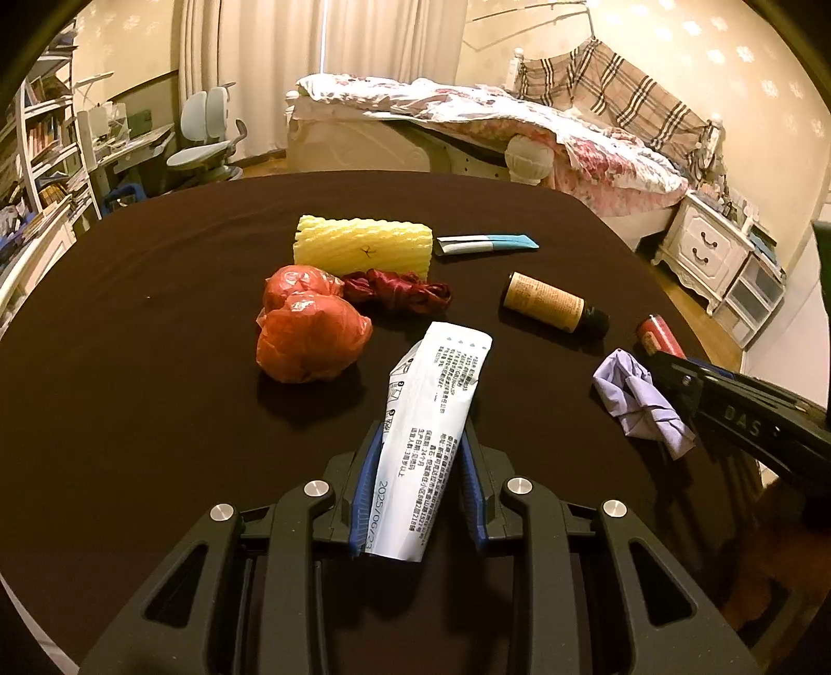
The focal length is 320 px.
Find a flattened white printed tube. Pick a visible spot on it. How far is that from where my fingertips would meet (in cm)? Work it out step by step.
Where the fingertips would meet: pixel (416, 432), depth: about 13.1 cm
Flattened white printed tube: pixel (432, 436), depth: about 10.0 cm
Forward = object depth - fingertip depth = 10.0 - 13.1 = -3.1 cm
Right of the fingertips: about 0.5 cm
Down from the fingertips: about -0.7 cm
Straight-line distance = sqrt(forward^2 + right^2 + down^2) = sqrt((-3.1)^2 + 0.5^2 + (-0.7)^2) = 3.2 cm
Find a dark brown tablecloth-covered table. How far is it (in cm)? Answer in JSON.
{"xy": [156, 322], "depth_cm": 16.2}
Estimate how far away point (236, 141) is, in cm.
148.5
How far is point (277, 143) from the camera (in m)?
2.046
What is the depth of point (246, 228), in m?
0.242
